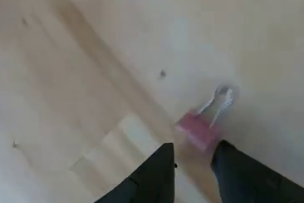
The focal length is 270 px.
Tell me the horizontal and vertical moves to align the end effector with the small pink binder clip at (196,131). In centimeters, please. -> 0.3 centimetres left and 1.3 centimetres up.
